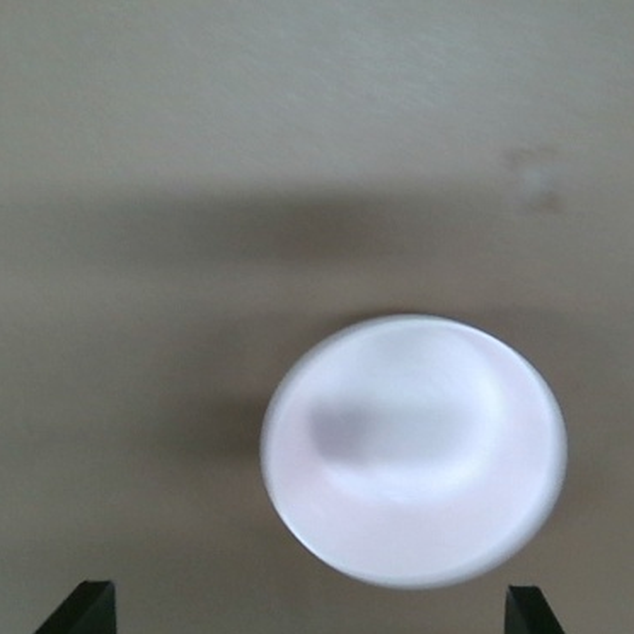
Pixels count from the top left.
For the TCP to reach the white bowl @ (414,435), what translation is needed in the TCP frame (m)? Just the number. Positive means right and up and forward.
Answer:
(0.039, 0.007, 0.156)
